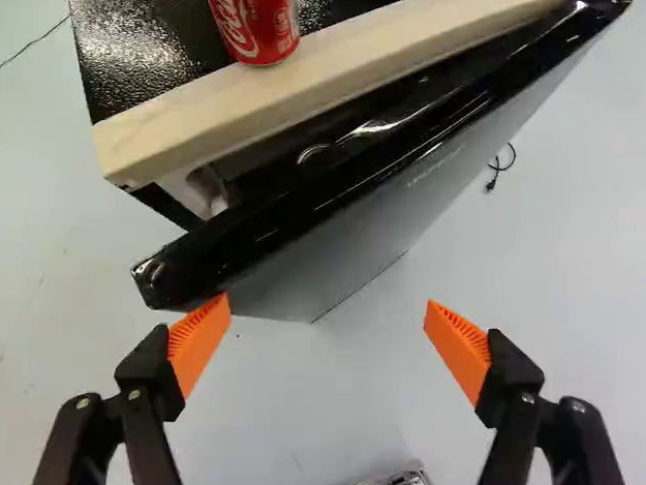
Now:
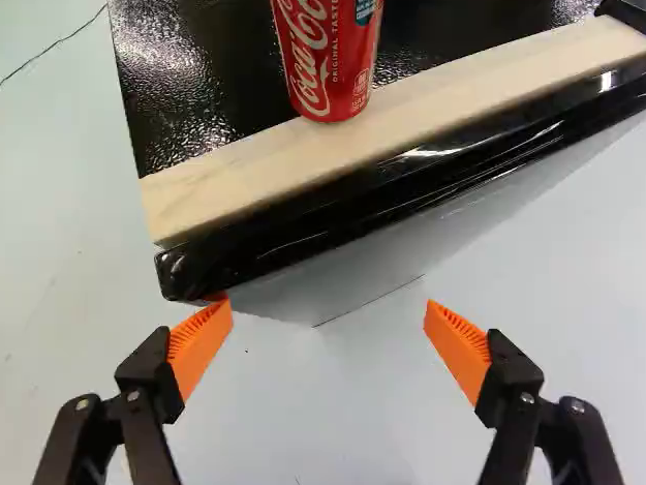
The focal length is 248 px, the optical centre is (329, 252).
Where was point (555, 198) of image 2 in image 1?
[531, 171]
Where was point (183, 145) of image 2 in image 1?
[131, 96]
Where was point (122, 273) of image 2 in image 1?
[109, 268]
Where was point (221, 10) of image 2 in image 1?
out of view
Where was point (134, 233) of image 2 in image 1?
[119, 228]
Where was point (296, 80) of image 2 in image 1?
[223, 22]
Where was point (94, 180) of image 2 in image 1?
[75, 179]
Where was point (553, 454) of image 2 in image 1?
on the gripper
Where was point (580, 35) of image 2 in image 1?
out of view
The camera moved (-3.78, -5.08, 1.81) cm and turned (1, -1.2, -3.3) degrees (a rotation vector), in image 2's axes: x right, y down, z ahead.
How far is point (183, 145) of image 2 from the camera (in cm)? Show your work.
In image 1: (131, 96)
Lens distortion: small
With the camera's turn undone = (131, 96) rotated by (-1, 1.2, 3.3) degrees = (150, 94)
Shift in y = 94 - 145 = -51 px
Pixels from centre = 94 - 252 = -158 px
Depth = (focal length × move down - pixels from centre × move ahead) / shift = (248 × (-5.08) - (-158) × 1.81) / (-51) = (-1259.84 - (-285.98)) / (-51) = -973.86 / (-51) = 19.1 cm
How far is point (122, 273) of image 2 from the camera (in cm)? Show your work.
In image 1: (109, 268)
Lens distortion: small
With the camera's turn undone = (109, 268) rotated by (-1, 1.2, 3.3) degrees = (117, 260)
Shift in y = 260 - 273 = -13 px
Pixels from centre = 260 - 252 = 8 px
Depth = (focal length × move down - pixels from centre × move ahead) / shift = (248 × (-5.08) - 8 × 1.81) / (-13) = (-1259.84 - 14.48) / (-13) = -1274.32 / (-13) = 98.0 cm
